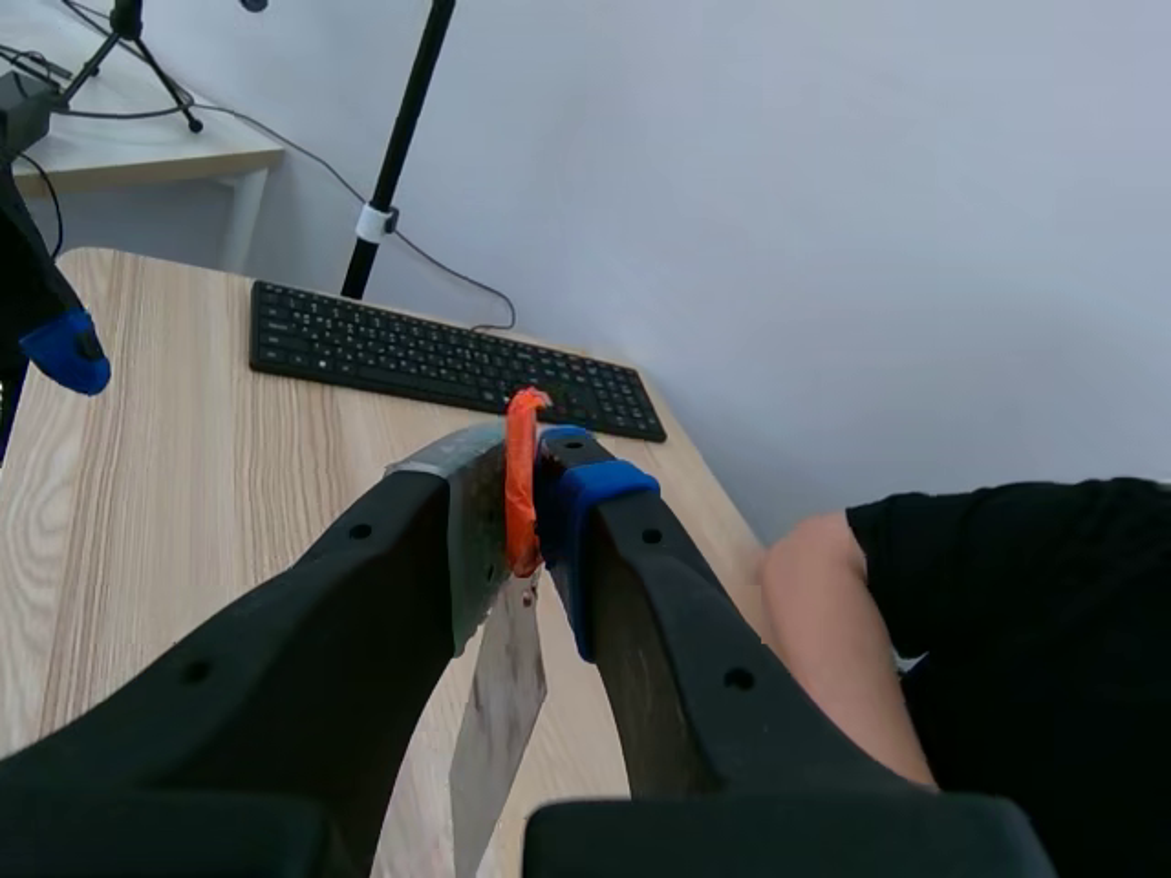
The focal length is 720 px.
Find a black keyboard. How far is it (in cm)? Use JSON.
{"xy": [311, 337], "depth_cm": 61.1}
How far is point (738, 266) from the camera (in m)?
0.804
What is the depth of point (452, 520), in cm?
10.5
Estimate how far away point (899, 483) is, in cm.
83.5
